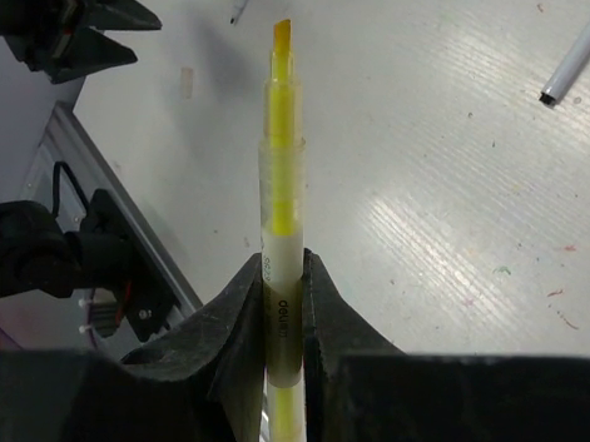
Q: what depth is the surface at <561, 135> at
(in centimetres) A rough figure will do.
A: Somewhere near 28 centimetres.
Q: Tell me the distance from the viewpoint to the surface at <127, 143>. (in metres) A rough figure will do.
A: Around 0.59 metres.
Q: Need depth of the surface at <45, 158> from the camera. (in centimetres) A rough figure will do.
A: That's 73 centimetres.
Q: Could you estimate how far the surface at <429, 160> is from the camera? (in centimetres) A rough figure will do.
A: That's 34 centimetres.
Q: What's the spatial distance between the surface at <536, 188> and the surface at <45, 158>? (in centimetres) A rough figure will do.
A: Close to 68 centimetres.
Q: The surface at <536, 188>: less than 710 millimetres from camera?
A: Yes.
